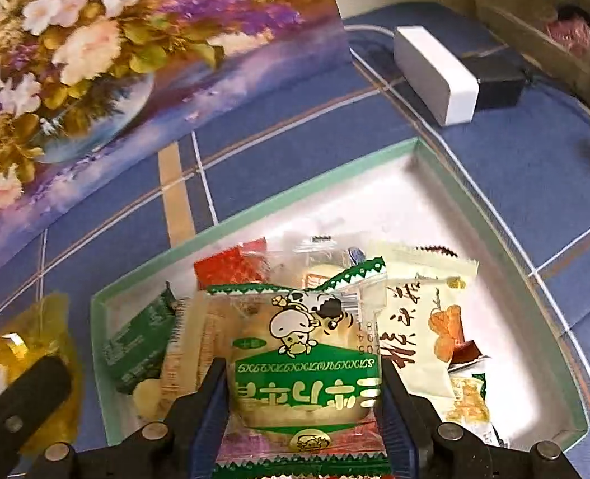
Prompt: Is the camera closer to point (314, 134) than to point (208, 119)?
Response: yes

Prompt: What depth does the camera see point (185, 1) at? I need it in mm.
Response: Maybe 255 millimeters.

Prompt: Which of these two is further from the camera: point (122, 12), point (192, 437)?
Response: Point (122, 12) is deeper.

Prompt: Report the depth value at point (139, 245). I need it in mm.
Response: The camera is 301 millimeters from point (139, 245).

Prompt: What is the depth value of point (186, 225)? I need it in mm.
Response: Depth: 295 millimeters.

